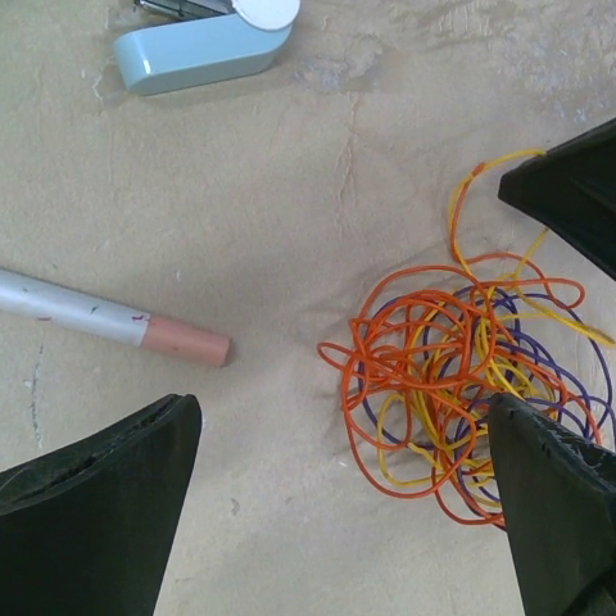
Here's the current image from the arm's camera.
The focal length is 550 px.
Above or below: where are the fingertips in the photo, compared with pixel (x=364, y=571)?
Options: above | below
above
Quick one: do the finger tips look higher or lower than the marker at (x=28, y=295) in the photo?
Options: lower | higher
lower
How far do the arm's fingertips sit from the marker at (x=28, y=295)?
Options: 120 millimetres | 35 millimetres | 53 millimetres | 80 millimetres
120 millimetres
